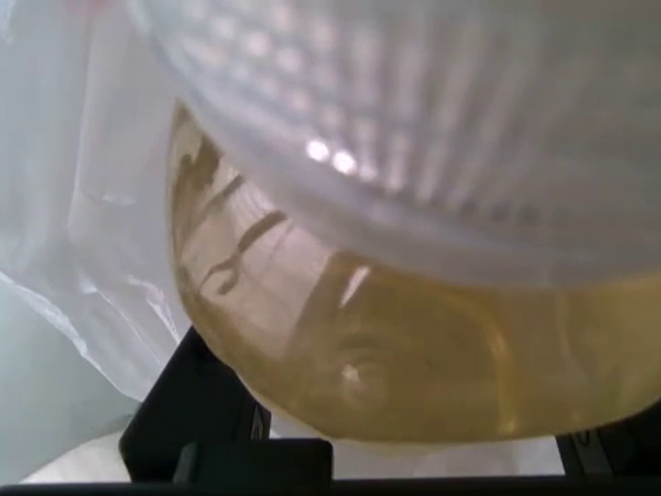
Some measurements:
What's the depth of pixel <2, 211> in this frame?
Options: 15.8 cm | 24.2 cm
15.8 cm

How far is pixel <26, 26> away from pixel <2, 211>?
Options: 10.7 cm | 6.0 cm | 3.4 cm
6.0 cm

Depth of pixel <126, 335> from the viewer?
Options: 5.0 cm | 8.2 cm | 13.6 cm
13.6 cm

What distance separates pixel <95, 295> from the camera?
Options: 22.6 cm | 14.1 cm | 8.8 cm | 5.5 cm
14.1 cm

i need the depth for pixel <26, 26>
Options: 9.9 cm | 14.4 cm
14.4 cm

